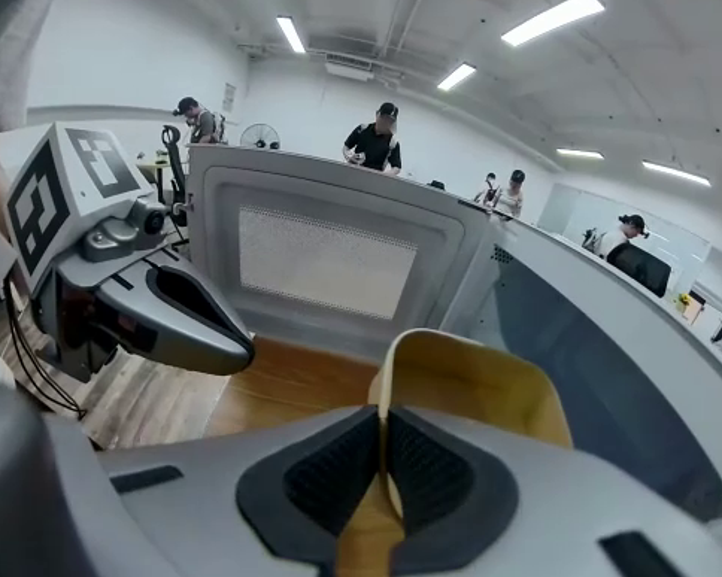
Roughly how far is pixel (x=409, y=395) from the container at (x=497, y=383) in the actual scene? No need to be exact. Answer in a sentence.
The actual distance between pixel (x=409, y=395) and the container at (x=497, y=383) is close to 0.07m.
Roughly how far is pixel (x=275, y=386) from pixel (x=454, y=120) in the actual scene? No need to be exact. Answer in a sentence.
The actual distance between pixel (x=275, y=386) and pixel (x=454, y=120) is close to 5.60m.
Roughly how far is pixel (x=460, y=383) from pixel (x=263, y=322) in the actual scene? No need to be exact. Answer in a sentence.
The actual distance between pixel (x=460, y=383) and pixel (x=263, y=322) is close to 0.27m.
